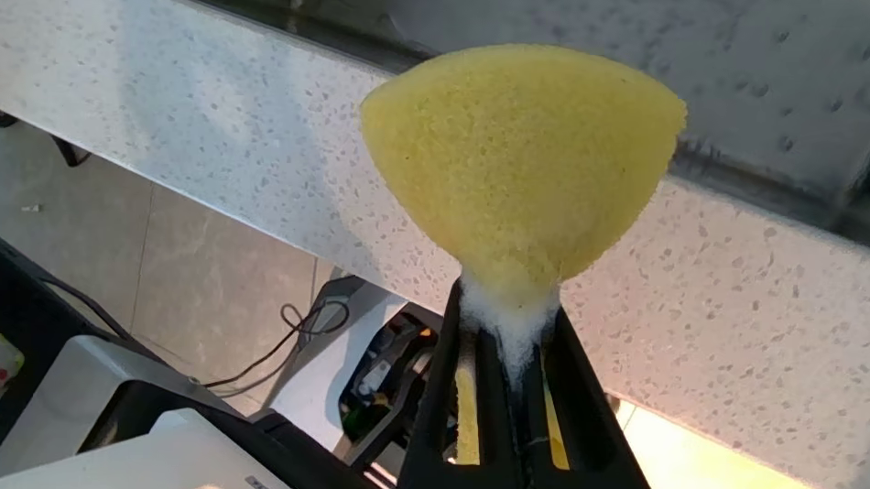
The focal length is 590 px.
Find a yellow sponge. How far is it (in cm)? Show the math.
Position in the image: (518, 134)
Opposite edges: (424, 231), (608, 59)
Apparent size = √((608 − 424)² + (231 − 59)²) = 252 px
Actual size ≈ 4.3 cm
Distance = focal length × actual size ÷ apparent size = 590 × 4.3 ÷ 252 = 10.1 cm
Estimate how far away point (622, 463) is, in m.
0.080
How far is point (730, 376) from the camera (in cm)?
26.2
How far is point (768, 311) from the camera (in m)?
0.251
